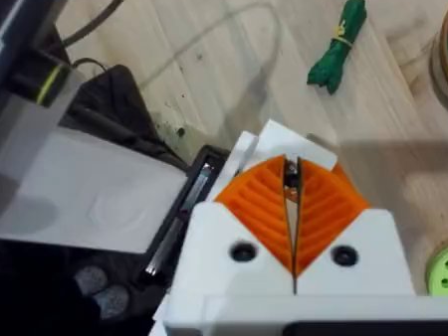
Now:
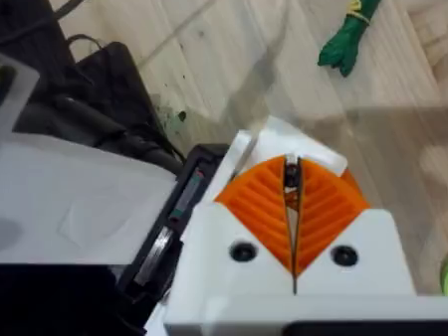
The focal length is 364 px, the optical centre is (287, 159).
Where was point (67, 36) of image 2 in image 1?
[73, 60]
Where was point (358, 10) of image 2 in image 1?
[342, 35]
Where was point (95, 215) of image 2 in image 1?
[116, 204]
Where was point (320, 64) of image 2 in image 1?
[308, 83]
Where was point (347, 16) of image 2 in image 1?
[332, 40]
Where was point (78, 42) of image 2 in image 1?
[83, 65]
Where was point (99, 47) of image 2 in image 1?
[103, 69]
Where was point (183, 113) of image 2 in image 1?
[182, 130]
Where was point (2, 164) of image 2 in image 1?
[46, 152]
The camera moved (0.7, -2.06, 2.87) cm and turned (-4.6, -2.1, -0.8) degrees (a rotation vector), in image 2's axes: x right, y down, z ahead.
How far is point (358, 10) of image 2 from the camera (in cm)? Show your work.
Same point in image 1: (342, 35)
Lens distortion: small
Without the rotation = (342, 35) rotated by (4.6, 2.1, 0.8) degrees = (360, 1)
Parallax in y = 1 - 10 = -9 px, too small to triangulate
Depth by eye ≈ 33.3 cm
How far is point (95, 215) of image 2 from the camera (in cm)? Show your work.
Same point in image 1: (116, 204)
Lens distortion: small
Without the rotation = (116, 204) rotated by (4.6, 2.1, 0.8) degrees = (133, 172)
Parallax in y = 172 - 215 = -43 px
Pixels from centre = 172 - 159 = 13 px
Depth = (focal length * move down - pixels from centre * move ahead) / parallax = (364 * (-2.06) - 13 * 2.87) / (-43) = (-749.84 - 37.31) / (-43) = -787.15 / (-43) = 18.3 cm
